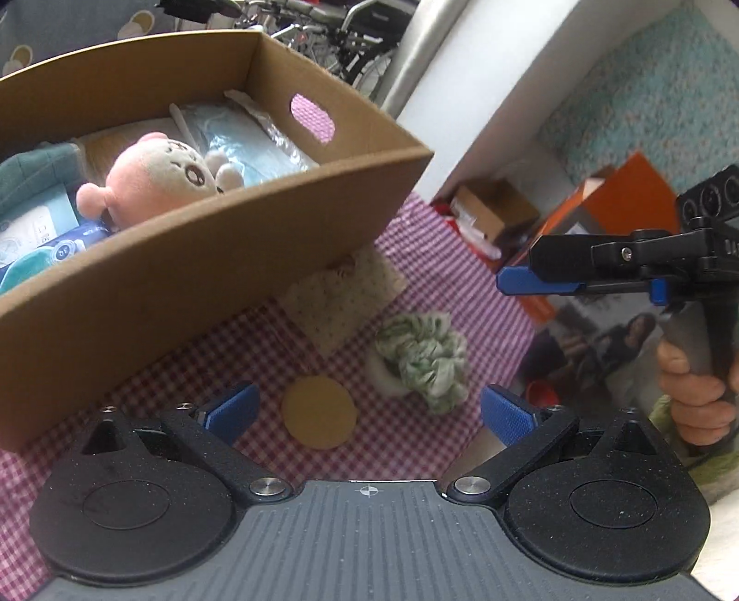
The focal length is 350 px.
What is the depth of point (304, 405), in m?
0.212
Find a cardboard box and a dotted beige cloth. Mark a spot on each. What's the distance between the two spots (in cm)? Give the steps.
Cardboard box: pixel (193, 259), depth ≈ 14.7 cm
Dotted beige cloth: pixel (341, 295), depth ≈ 27.9 cm
Gap in the image plane ≈ 6.2 cm
Depth gap = 27.9 - 14.7 = 13.2 cm
Straight-line distance = √(gap in the image plane² + depth gap²) = √(6.2² + 13.2²) = 14.6 cm
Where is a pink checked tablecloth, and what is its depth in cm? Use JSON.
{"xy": [433, 259], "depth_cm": 36.3}
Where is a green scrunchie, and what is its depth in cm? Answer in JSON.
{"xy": [420, 360], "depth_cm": 23.5}
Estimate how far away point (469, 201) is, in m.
1.061
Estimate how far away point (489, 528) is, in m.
0.047
